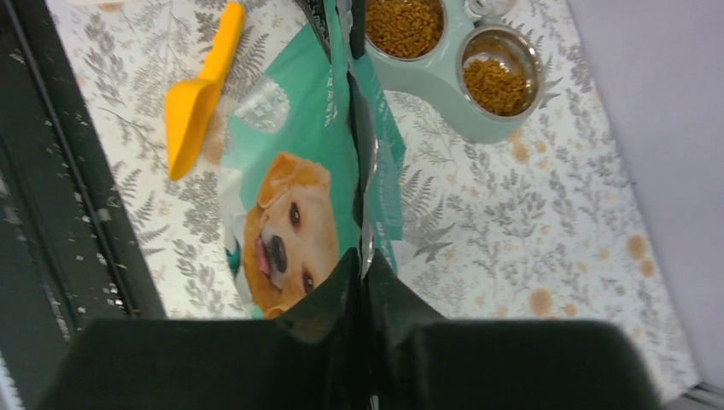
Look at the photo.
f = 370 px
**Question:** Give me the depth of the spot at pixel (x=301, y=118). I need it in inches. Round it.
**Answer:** Roughly 8 inches

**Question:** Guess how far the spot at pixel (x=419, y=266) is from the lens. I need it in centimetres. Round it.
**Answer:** Roughly 50 centimetres

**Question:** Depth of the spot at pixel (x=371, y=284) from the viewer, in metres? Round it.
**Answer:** Roughly 0.10 metres

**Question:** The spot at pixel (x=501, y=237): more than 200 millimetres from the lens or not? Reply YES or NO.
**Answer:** YES

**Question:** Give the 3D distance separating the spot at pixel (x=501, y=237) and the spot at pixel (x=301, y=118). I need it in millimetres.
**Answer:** Roughly 411 millimetres

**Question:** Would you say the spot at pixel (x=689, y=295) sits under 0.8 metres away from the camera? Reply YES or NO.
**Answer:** YES

